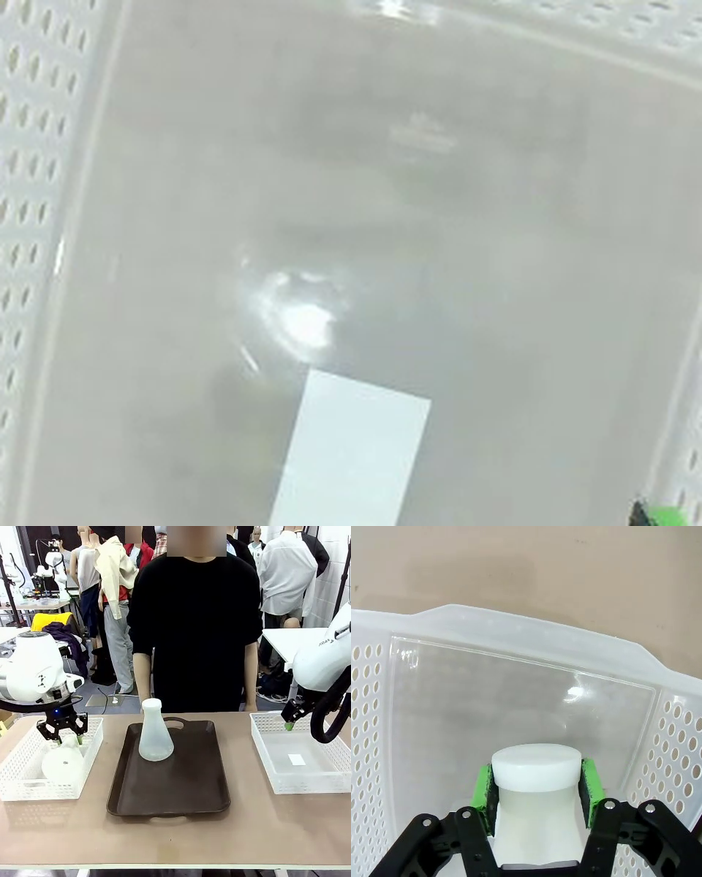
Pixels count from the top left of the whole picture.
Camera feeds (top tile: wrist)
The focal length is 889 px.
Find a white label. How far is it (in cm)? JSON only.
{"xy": [352, 471], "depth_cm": 25.5}
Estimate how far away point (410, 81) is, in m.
0.240
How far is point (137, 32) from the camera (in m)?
0.237
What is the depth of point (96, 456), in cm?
25.4
